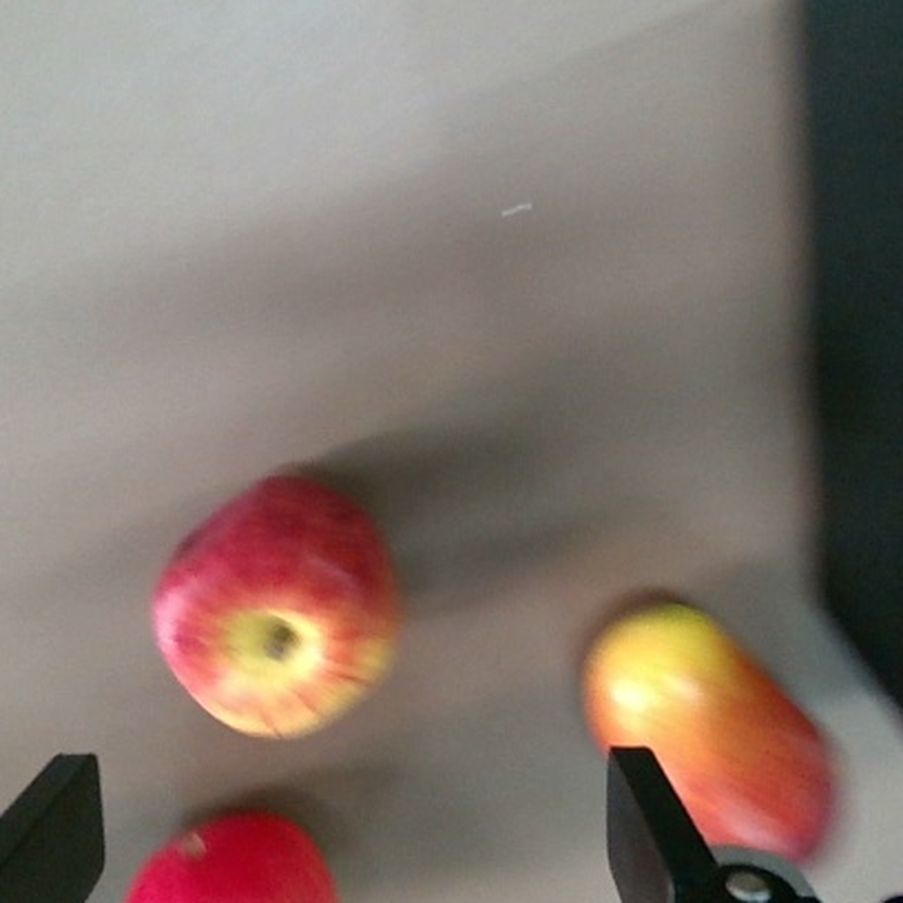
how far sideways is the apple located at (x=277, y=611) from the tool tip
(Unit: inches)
Estimate: 1 inch to the left.
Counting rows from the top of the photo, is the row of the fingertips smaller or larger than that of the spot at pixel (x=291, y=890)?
The row number is smaller for the fingertips.
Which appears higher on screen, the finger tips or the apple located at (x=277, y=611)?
In the camera image, the apple located at (x=277, y=611) appears higher than the finger tips.
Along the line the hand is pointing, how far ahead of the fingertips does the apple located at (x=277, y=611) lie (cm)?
7 centimetres along the approach axis.
